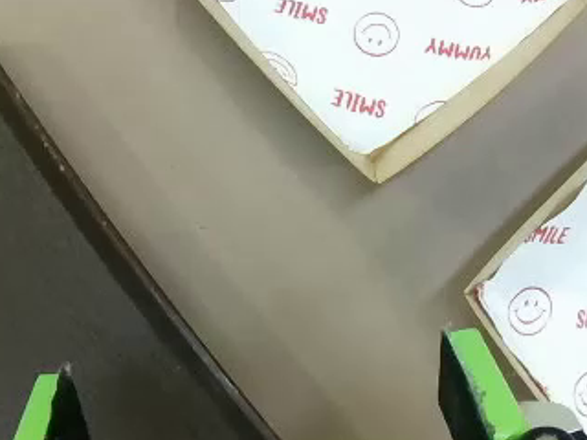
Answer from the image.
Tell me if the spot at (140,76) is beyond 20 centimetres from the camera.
yes
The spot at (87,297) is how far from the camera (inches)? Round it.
about 10 inches
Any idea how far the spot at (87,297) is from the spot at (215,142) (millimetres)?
about 78 millimetres
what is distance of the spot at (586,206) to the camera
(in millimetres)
about 238 millimetres
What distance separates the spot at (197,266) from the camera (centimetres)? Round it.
about 25 centimetres
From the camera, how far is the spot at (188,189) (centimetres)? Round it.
about 25 centimetres
